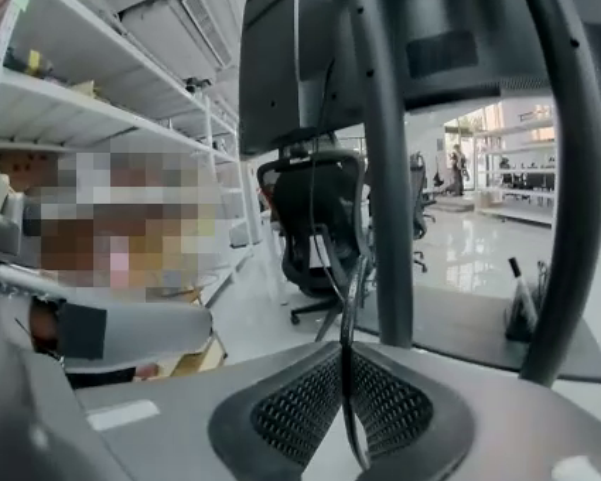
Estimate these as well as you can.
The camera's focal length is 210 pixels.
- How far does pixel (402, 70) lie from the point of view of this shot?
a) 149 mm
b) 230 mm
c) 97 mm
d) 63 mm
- b)
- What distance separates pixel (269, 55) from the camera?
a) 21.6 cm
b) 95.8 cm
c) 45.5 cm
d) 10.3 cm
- c)
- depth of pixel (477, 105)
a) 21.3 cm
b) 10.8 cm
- a)
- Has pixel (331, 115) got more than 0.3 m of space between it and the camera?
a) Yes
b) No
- a)
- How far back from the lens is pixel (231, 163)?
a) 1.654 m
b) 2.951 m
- b)
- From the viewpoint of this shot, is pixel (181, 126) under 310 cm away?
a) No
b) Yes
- b)
